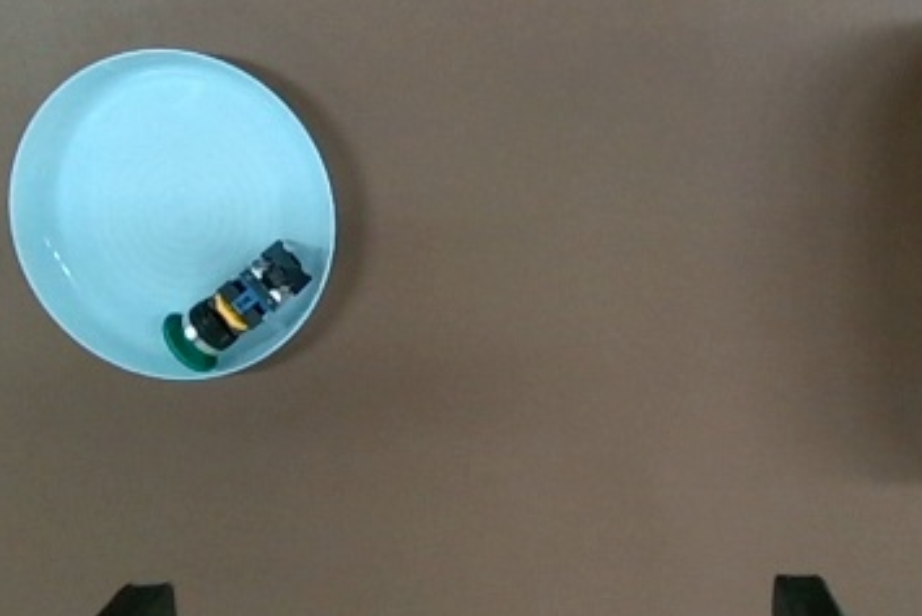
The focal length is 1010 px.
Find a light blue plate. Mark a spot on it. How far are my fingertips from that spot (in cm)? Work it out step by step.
Where the fingertips would meet: at (482, 597), depth ~ 16.4 cm
Light blue plate: at (159, 167), depth ~ 55.9 cm
Forward = object depth - fingertip depth = 55.9 - 16.4 = 39.5 cm
Right of the fingertips ~ -20.5 cm
Down from the fingertips ~ -9.0 cm
Straight-line distance = sqrt(forward**2 + right**2 + down**2) = sqrt(39.5**2 + (-20.5)**2 + (-9.0)**2) = 45.4 cm
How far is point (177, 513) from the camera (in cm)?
59.5
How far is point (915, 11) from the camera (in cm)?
52.0
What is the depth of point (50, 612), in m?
0.612
